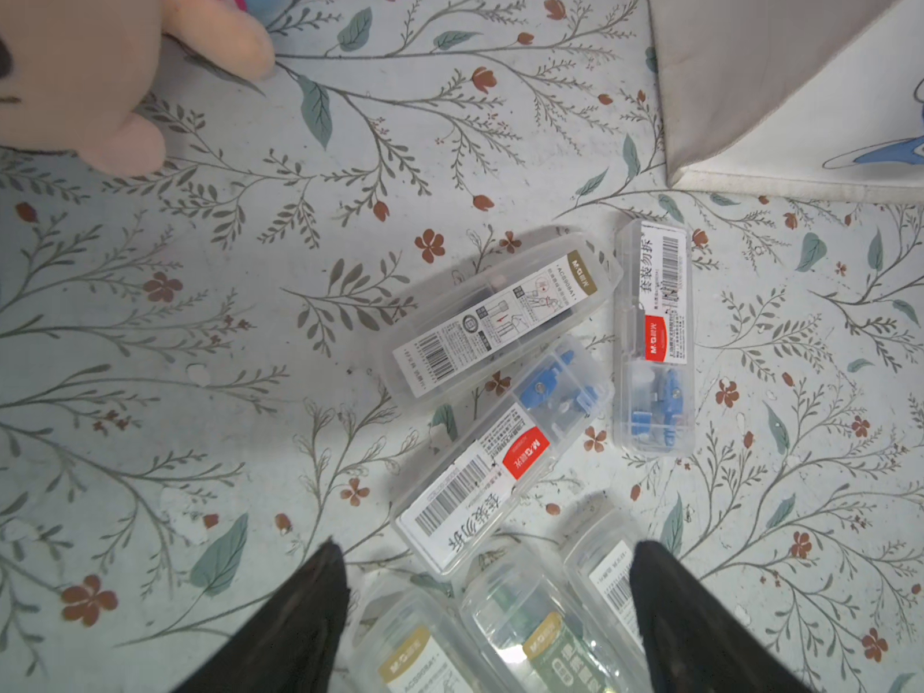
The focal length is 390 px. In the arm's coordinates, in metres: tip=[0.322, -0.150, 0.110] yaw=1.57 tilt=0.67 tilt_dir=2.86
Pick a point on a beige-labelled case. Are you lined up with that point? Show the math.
Beige-labelled case: at (500, 312)
Where the gripper would land, going straight down: (460, 491)
Offset right in the image: about 0.021 m
Offset up in the image: about 0.084 m
Image right, in the arm's axes = (cos(yaw), sin(yaw)) = (cos(1.57), sin(1.57)) = (0.001, 1.000)
Image up, in the arm's axes = (-sin(yaw), cos(yaw)) = (-1.000, 0.001)
Move = offset right * image right + offset up * image up = 0.021 * (0.001, 1.000) + 0.084 * (-1.000, 0.001) = (-0.084, 0.021) m
Goal = tip + move = (0.322, -0.150) + (-0.084, 0.021) = (0.238, -0.129) m
Distance to move = sqrt((-0.084)^2 + 0.021^2) = 0.087 m
Lined up (within 0.02 m)? 0.087 >= 0.02, so no
